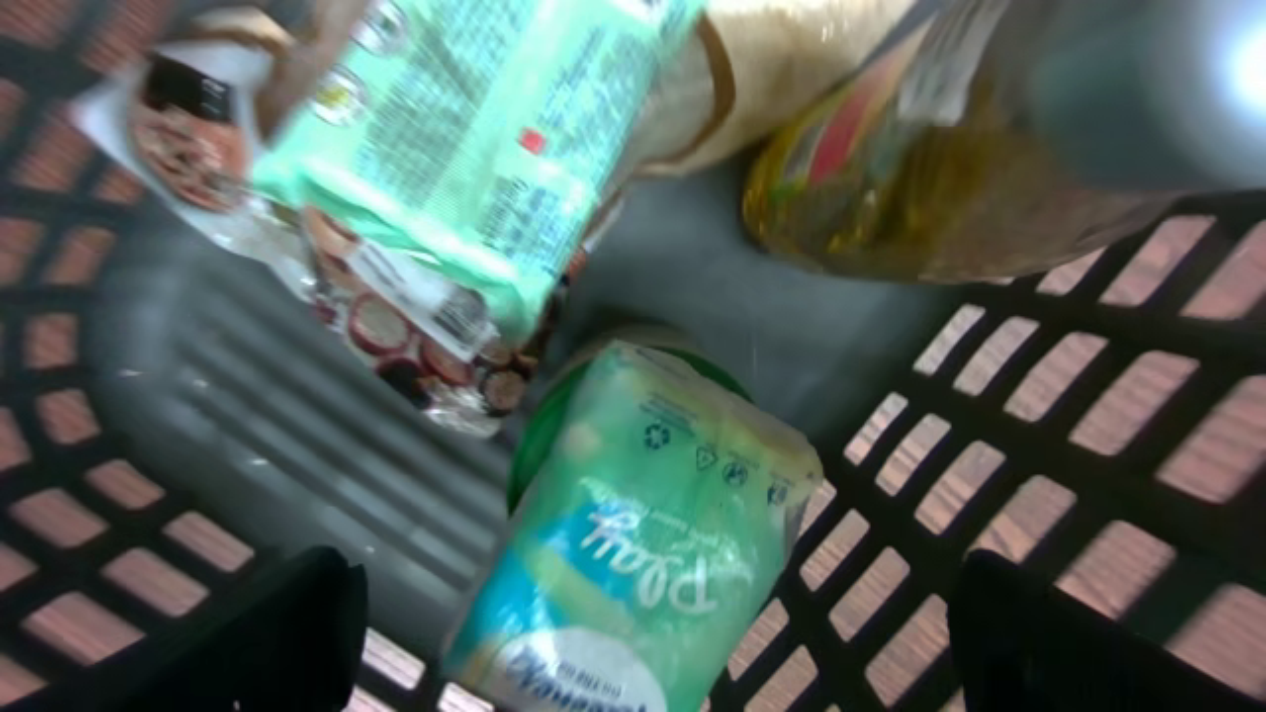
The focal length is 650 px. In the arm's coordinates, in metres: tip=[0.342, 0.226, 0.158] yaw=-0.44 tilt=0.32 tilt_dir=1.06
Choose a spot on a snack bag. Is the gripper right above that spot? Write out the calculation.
Snack bag: pixel (622, 596)
Where the gripper would land: (627, 523)
Error right in the picture ≈ -0.001 m
Error up in the picture ≈ -0.015 m
Picture right, in the arm's axes = (cos(yaw), sin(yaw)) = (cos(-0.44), sin(-0.44)) = (0.905, -0.426)
Picture up, in the arm's axes = (-sin(yaw), cos(yaw)) = (0.426, 0.905)
Move = error right × picture right + error up × picture up = -0.001 × (0.905, -0.426) + (-0.015) × (0.426, 0.905) = (-0.007, -0.013) m
Target = tip + move = (0.342, 0.226) + (-0.007, -0.013) = (0.335, 0.213) m
Length of the move = √((-0.007)² + (-0.013)²) = 0.015 m
Lined up (within 0.02 m)? 0.015 < 0.02, so yes
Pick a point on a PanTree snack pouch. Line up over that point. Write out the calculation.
PanTree snack pouch: pixel (450, 145)
Where the gripper would land: (627, 523)
Error right in the picture ≈ -0.044 m
Error up in the picture ≈ 0.077 m
Picture right, in the arm's axes = (cos(yaw), sin(yaw)) = (cos(-0.44), sin(-0.44)) = (0.905, -0.426)
Picture up, in the arm's axes = (-sin(yaw), cos(yaw)) = (0.426, 0.905)
Move = error right × picture right + error up × picture up = -0.044 × (0.905, -0.426) + 0.077 × (0.426, 0.905) = (-0.007, 0.088) m
Target = tip + move = (0.342, 0.226) + (-0.007, 0.088) = (0.335, 0.314) m
Length of the move = √((-0.007)² + 0.088²) = 0.088 m
Lined up already (within 0.02 m)? 0.088 ≥ 0.02, so no
